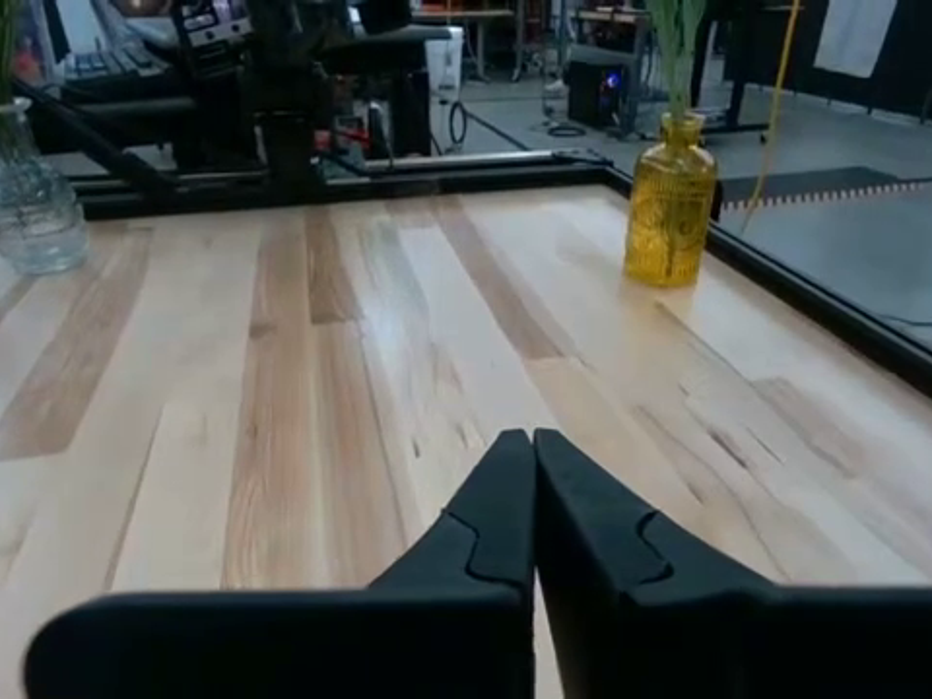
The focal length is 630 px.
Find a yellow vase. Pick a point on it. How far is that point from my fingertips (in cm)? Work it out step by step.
Where the fingertips would meet: pixel (531, 459), depth ≈ 10.9 cm
Yellow vase: pixel (676, 167), depth ≈ 47.0 cm
Forward = object depth - fingertip depth = 47.0 - 10.9 = 36.1 cm
Right of the fingertips ≈ 14.5 cm
Down from the fingertips ≈ -15.8 cm
Straight-line distance = √(forward² + right² + down²) = √(36.1² + 14.5² + (-15.8)²) = 42.0 cm
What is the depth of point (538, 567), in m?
0.089
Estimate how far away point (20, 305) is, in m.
0.433
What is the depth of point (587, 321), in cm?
44.0
